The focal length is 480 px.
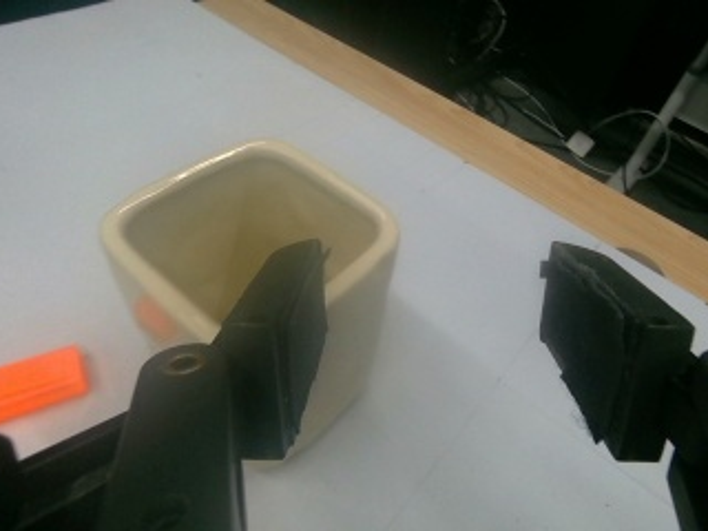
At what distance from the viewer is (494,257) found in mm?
315

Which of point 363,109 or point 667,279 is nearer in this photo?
point 667,279

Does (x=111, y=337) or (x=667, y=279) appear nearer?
(x=111, y=337)

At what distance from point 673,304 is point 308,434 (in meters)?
0.251

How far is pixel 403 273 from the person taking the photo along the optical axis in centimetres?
30.0

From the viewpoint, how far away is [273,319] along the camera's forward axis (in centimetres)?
7.5

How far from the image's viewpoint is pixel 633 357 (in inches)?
2.80

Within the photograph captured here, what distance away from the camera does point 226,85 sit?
0.419 meters

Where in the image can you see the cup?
(228, 237)

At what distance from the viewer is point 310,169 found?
0.189 metres

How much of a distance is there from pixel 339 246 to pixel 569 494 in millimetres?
160

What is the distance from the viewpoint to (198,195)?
0.189 metres

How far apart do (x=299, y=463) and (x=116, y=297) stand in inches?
5.41

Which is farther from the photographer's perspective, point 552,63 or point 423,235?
point 552,63

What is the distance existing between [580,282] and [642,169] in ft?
5.479

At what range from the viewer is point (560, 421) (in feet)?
0.795

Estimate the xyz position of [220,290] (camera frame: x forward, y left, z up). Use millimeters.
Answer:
(231, 62, -12)

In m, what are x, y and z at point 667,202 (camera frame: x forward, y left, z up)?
(1.484, -1.028, 0.207)
